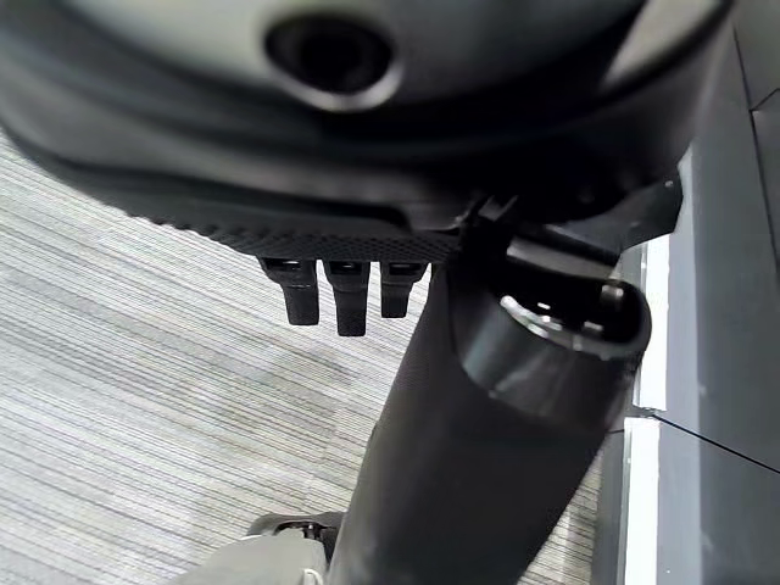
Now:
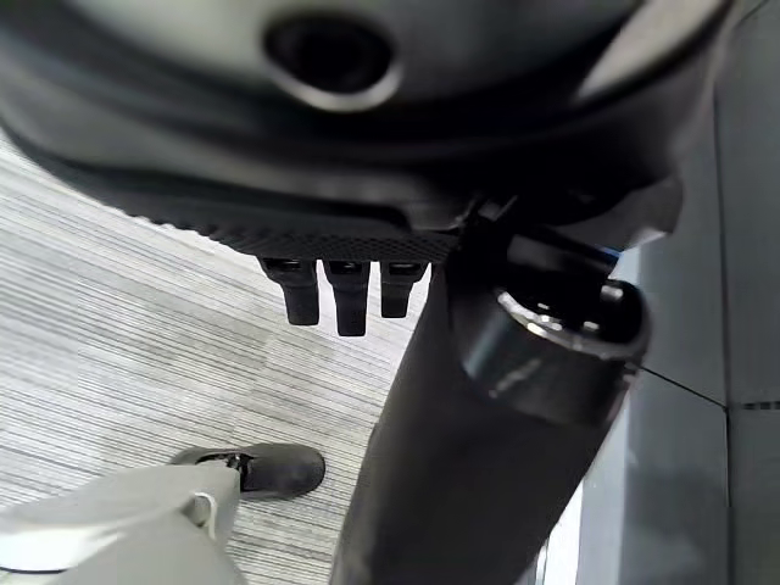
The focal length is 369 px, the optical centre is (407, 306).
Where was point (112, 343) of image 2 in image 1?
[208, 413]
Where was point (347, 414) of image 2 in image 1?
hidden
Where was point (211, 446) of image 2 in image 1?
[285, 513]
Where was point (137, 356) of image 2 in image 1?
[227, 425]
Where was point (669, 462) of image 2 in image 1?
[748, 545]
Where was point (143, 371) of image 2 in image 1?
[231, 439]
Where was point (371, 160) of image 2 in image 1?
on the gripper
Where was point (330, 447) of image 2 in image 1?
hidden
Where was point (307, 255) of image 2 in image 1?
on the gripper
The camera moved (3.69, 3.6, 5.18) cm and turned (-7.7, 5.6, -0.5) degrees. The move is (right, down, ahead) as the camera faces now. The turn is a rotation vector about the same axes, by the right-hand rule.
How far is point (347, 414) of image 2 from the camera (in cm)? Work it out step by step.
Same point in image 1: hidden, so can't triangulate
Depth ~ 59.1 cm
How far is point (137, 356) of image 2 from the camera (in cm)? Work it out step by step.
Same point in image 1: (227, 425)
Lens distortion: small
Corrected for the turn = (227, 425) rotated by (7.7, -5.6, 0.5) degrees = (186, 375)
Parallax in x = 186 - 137 = 49 px
Pixels from centre = 186 - 407 = -221 px
Depth = (focal length * move right - pixels from centre * move ahead) / parallax = (369 * 3.69 - (-221) * 5.18) / 49 = (1361.61 - (-1144.78)) / 49 = 2506.39 / 49 = 51.2 cm
